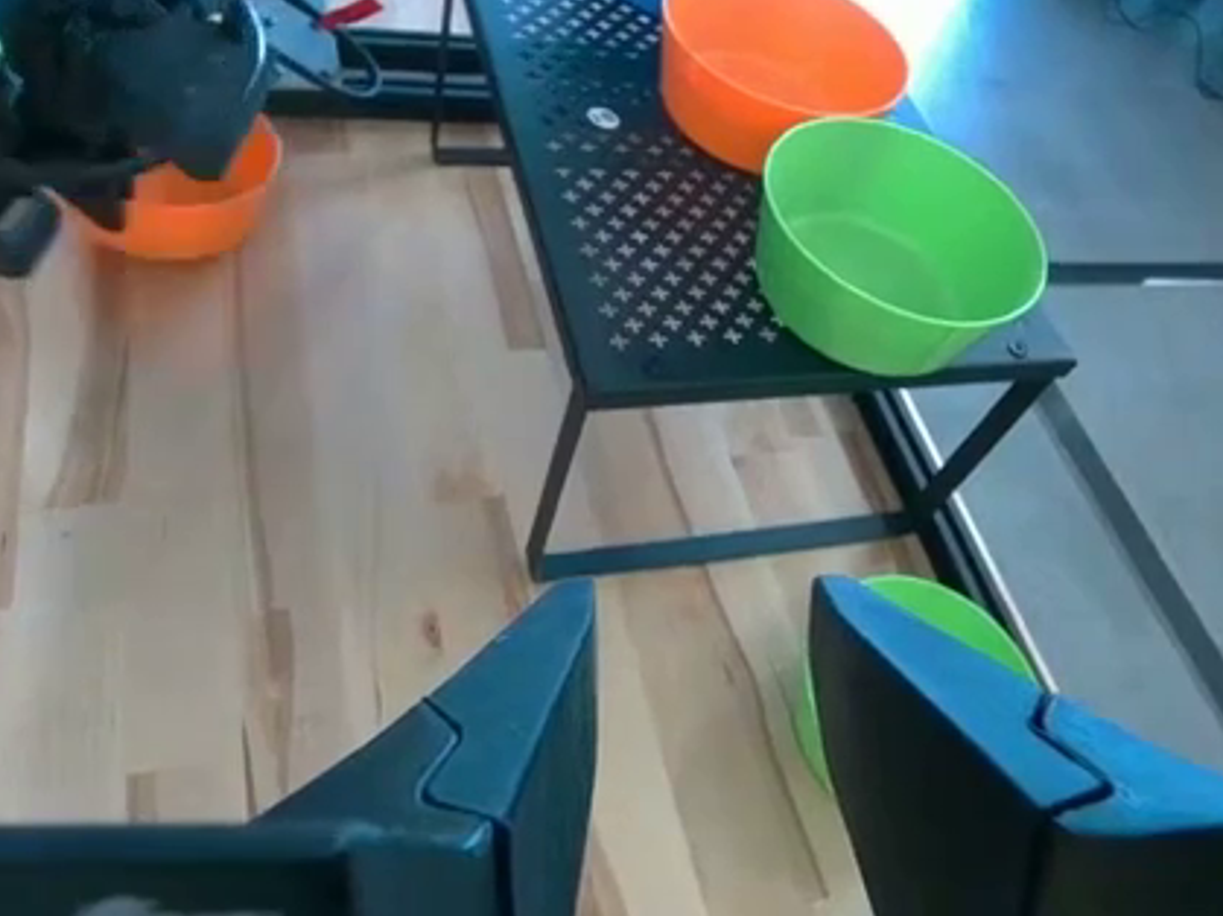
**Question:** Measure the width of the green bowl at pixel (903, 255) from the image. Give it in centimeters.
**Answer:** 11.5cm

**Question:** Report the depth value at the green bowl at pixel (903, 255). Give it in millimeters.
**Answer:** 424mm

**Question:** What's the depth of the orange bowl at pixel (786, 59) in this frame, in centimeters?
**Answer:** 46.7cm

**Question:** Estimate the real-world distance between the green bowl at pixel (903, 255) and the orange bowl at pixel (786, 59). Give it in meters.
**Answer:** 0.123m

